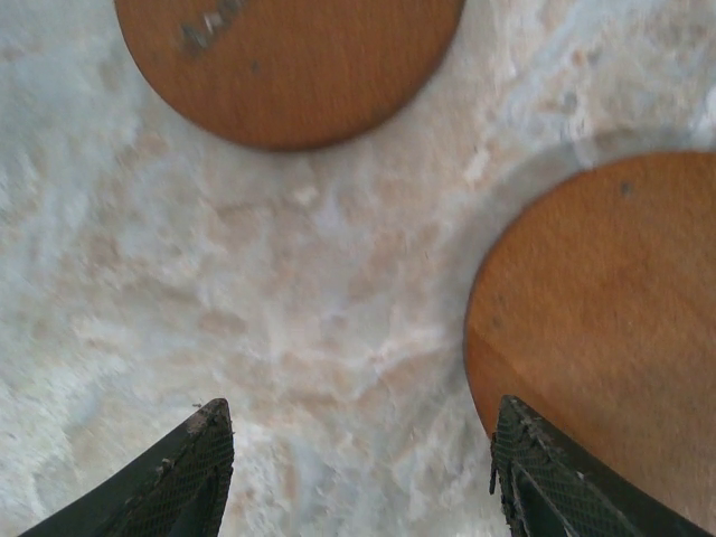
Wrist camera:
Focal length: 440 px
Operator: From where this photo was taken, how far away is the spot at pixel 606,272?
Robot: 12 cm
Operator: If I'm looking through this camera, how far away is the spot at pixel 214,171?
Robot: 14 cm
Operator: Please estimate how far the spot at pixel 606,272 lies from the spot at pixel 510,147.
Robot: 5 cm
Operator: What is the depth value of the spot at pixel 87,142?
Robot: 15 cm
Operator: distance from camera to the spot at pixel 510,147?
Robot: 13 cm
